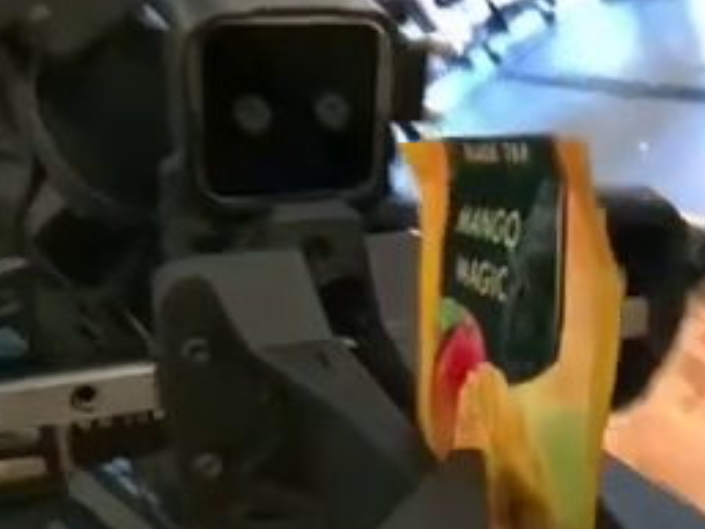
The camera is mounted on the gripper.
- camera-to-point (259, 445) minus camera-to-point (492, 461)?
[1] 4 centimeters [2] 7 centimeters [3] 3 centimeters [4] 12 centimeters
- [2]
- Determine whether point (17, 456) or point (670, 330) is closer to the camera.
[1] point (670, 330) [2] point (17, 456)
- [2]
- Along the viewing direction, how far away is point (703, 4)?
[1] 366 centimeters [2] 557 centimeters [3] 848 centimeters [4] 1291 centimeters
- [1]
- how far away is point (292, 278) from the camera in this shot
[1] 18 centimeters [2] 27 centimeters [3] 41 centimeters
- [1]
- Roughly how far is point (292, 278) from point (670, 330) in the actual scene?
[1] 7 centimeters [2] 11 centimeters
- [2]
